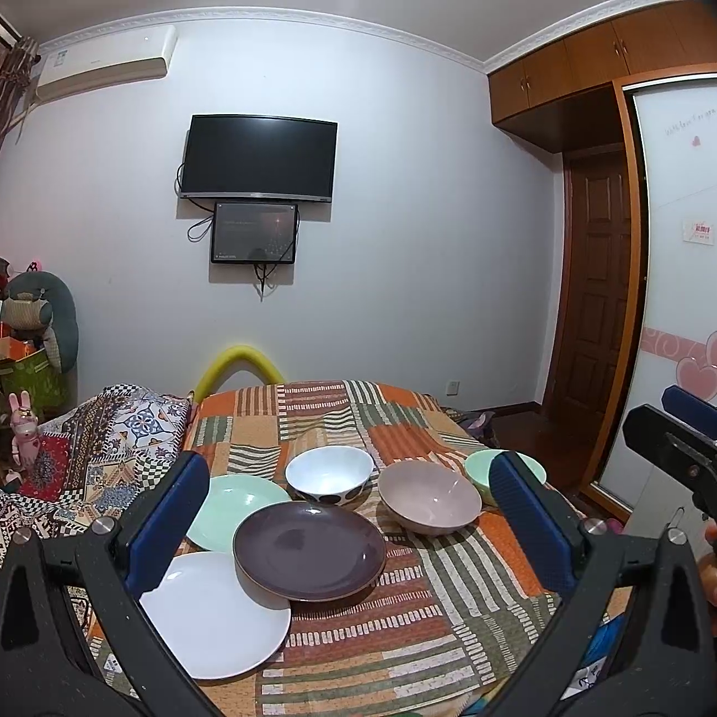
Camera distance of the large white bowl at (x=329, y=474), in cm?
57.9 cm
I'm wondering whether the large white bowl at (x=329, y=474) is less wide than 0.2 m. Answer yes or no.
yes
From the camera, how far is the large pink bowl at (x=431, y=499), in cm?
49.9 cm
